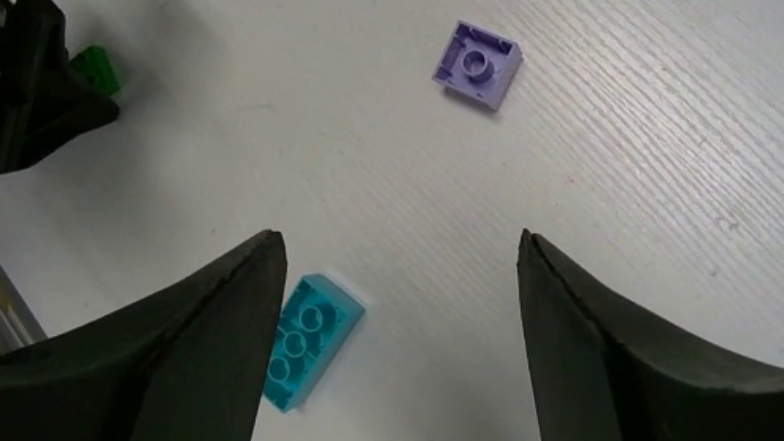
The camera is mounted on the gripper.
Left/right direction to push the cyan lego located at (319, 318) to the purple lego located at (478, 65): right.
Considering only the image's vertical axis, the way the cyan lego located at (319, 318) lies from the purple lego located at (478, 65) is down.
